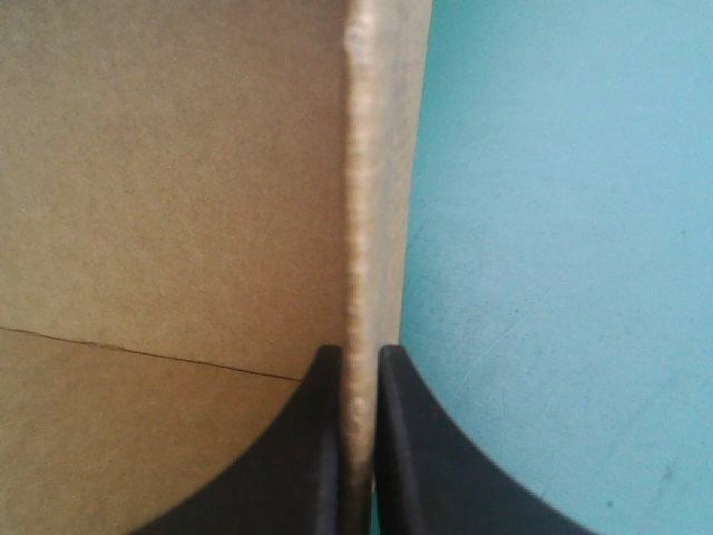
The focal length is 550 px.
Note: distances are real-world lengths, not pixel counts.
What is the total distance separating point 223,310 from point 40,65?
0.317ft

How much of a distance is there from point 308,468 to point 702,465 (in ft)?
1.072

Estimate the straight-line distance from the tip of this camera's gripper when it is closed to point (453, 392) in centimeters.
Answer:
22.8

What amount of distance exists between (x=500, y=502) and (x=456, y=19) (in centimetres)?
38.9

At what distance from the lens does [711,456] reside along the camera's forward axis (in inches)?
12.32

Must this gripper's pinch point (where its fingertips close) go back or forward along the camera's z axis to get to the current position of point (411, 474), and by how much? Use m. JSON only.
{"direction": "back", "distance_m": 0.049}

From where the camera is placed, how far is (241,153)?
0.569ft

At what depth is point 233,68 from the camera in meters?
0.167

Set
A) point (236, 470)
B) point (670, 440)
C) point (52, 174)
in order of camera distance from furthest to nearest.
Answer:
point (670, 440), point (52, 174), point (236, 470)

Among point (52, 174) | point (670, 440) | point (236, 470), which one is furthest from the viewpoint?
point (670, 440)

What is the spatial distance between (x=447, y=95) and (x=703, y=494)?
28.6cm

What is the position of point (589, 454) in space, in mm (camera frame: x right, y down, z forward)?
(134, 122, 319)

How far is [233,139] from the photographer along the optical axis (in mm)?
172

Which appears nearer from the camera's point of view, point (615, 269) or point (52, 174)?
point (52, 174)

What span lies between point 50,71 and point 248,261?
85mm

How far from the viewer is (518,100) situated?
0.380 metres

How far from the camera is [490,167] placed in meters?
0.370

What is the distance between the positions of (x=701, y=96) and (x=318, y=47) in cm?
32.2

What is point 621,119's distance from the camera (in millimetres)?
370

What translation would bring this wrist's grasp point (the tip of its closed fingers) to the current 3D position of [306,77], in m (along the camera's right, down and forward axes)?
(-0.016, -0.081, 0.041)

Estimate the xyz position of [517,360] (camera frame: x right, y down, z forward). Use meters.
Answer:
(0.098, 0.072, 0.336)

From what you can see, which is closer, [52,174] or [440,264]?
[52,174]

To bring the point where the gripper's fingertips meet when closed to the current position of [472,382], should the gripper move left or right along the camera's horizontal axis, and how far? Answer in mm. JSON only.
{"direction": "right", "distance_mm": 70}

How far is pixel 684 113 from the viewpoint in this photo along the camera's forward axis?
368mm

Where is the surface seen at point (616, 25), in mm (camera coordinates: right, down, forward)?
(183, -152, 389)

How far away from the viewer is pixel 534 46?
15.34 inches
